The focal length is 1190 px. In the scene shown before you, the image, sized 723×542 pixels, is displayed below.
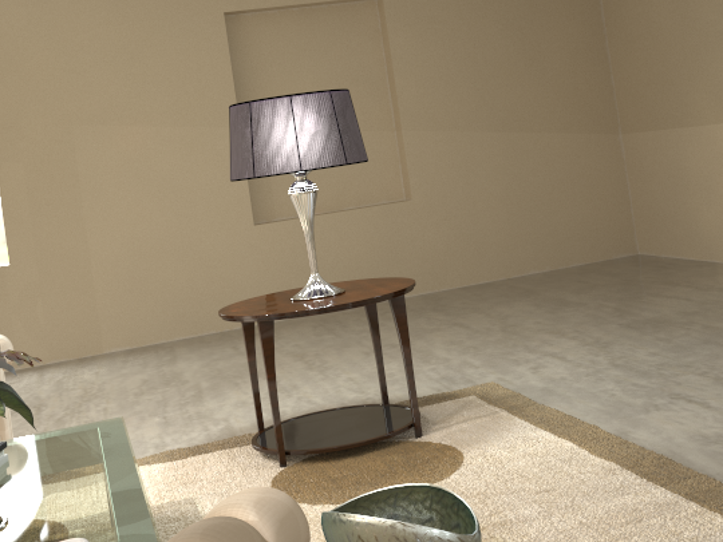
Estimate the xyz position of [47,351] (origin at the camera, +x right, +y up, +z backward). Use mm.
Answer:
(-1831, -457, -7150)

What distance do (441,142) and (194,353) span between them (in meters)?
2.16

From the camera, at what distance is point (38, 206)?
7.08 metres

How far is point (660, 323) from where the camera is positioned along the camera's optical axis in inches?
213

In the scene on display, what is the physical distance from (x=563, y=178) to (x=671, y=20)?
1.35 metres

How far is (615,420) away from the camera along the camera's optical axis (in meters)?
3.86

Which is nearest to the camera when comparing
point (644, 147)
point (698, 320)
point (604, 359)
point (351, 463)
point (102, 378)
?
point (351, 463)

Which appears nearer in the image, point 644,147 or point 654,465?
point 654,465

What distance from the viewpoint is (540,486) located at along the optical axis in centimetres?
327

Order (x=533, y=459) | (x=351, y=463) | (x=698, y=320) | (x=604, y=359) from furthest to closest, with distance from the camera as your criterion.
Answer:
1. (x=698, y=320)
2. (x=604, y=359)
3. (x=351, y=463)
4. (x=533, y=459)

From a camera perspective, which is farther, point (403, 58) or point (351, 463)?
point (403, 58)

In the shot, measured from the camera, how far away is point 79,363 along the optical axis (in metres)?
6.99

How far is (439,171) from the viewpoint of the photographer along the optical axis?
25.2ft

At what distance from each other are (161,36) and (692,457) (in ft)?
15.8

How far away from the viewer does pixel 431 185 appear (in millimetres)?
7662

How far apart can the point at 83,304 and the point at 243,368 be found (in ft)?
5.42

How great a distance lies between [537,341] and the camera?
5432 mm

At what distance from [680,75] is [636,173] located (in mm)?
965

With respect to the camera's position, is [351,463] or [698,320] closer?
[351,463]

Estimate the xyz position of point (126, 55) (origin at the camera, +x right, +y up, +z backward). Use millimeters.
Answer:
(-1421, 1301, -7140)

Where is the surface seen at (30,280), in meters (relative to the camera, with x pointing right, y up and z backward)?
(-1.93, -0.04, -7.10)

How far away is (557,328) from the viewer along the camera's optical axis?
5.69 metres

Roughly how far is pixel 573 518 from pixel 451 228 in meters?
4.83
